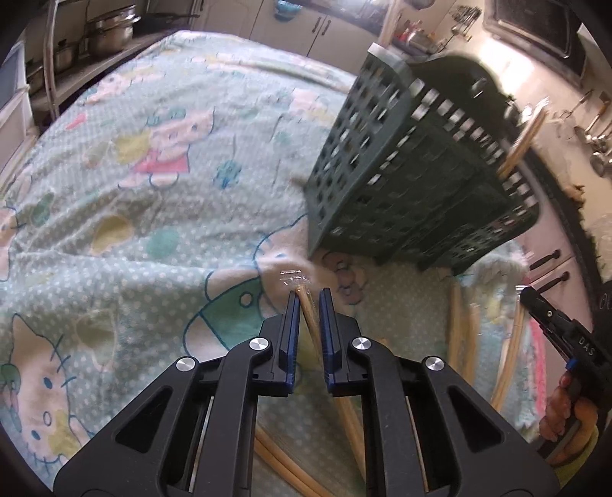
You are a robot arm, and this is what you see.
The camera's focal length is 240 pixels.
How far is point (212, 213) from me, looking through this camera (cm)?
14.3 centimetres.
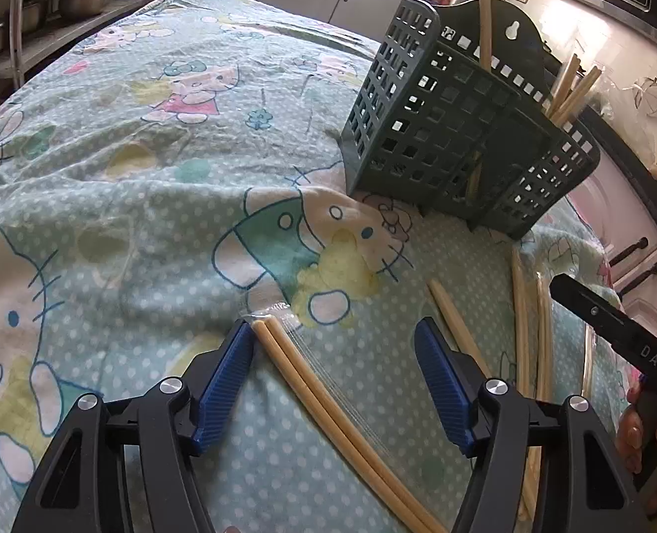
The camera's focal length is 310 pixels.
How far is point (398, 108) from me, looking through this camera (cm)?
13.8 centimetres.
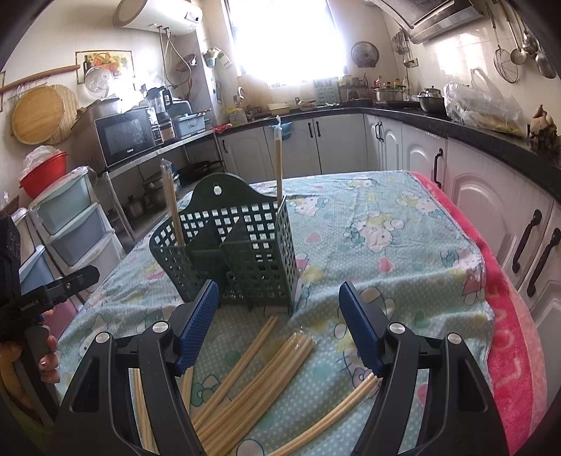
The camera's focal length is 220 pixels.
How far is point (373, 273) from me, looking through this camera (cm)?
27.4 centimetres.
